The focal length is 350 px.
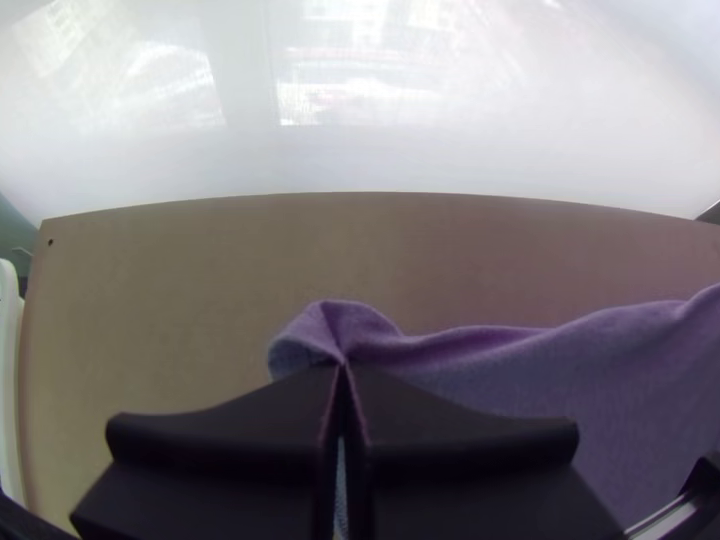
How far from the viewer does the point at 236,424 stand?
4.6 centimetres

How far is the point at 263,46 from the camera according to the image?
327mm

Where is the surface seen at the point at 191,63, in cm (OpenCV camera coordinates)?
(-19.9, -25.3, 32.7)

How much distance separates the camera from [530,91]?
0.406m

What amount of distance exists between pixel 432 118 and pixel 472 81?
87 millimetres

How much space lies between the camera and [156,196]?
22.03 inches

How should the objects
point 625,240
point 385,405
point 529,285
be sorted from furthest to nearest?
point 625,240 > point 529,285 > point 385,405

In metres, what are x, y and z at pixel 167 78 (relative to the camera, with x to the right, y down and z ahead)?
(-0.238, -0.244, 0.336)

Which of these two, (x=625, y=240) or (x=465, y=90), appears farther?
(x=465, y=90)

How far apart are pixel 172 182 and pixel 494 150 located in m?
0.557

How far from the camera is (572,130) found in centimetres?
47.1

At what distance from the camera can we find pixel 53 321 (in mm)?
200

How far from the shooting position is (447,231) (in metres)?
0.262

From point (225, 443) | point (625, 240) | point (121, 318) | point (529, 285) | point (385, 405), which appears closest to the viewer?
point (225, 443)

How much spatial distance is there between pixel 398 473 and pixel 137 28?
0.448 m

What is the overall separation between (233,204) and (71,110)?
14.52 inches

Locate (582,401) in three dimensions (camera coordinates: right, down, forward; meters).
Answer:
(0.174, 0.100, 0.213)

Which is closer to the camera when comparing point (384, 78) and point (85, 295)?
point (85, 295)

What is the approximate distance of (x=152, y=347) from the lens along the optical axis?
20.8cm

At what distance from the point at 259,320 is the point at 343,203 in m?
0.108

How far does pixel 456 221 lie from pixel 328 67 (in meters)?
0.260

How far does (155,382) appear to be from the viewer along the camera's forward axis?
200 millimetres
